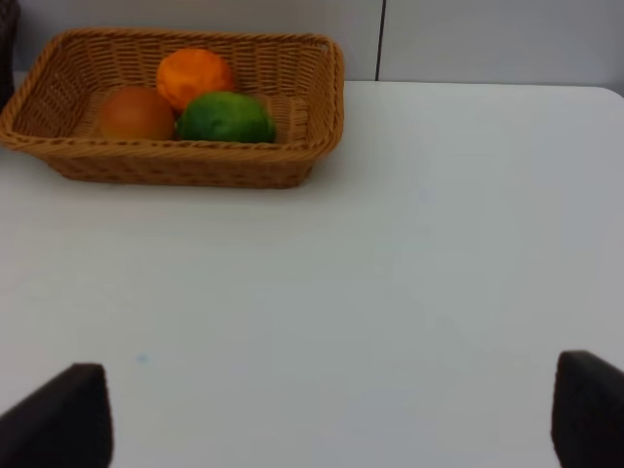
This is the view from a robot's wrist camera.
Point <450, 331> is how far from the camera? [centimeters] approx. 45.2 cm
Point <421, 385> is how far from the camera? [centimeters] approx. 42.1 cm
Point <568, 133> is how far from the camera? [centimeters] approx. 61.6 cm
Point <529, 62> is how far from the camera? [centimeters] approx. 65.6 cm
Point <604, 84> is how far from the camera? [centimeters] approx. 67.3 cm
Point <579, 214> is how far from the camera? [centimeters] approx. 53.7 cm
